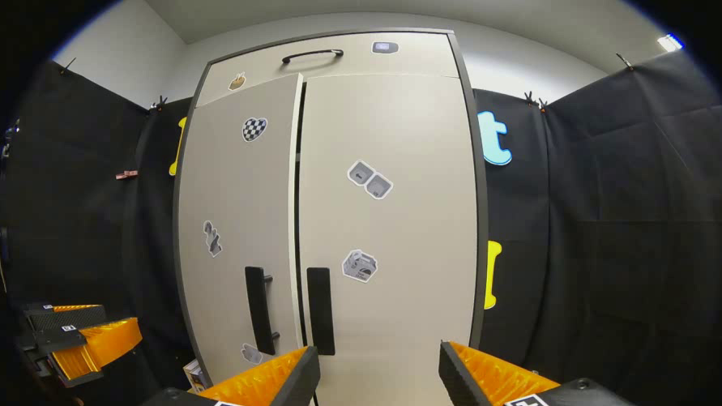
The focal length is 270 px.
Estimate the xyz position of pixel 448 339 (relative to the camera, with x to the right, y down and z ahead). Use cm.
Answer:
(13.1, 22.7, 32.0)

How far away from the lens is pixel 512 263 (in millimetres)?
939

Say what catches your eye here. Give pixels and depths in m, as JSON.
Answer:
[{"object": "curved handle", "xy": [314, 53], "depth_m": 0.408}]

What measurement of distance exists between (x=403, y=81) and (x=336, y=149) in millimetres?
176

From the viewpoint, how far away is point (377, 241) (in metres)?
0.345

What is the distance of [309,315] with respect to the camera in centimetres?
33.2

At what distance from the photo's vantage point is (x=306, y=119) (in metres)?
0.377

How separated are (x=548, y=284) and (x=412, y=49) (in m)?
1.145

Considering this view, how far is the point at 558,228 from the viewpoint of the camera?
895 mm

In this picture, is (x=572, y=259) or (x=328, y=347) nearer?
(x=328, y=347)

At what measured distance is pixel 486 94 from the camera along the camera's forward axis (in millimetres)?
1076

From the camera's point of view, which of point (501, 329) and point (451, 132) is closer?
point (451, 132)

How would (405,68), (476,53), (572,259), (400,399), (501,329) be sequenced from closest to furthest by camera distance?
(400,399) < (405,68) < (572,259) < (501,329) < (476,53)

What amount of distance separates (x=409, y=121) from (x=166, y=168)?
1085 mm

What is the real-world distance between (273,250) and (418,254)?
0.200 meters

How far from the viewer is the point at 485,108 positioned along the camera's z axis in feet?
3.451

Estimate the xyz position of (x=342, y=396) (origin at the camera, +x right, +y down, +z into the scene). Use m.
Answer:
(-0.036, 0.361, 0.315)

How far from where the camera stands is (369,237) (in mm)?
346
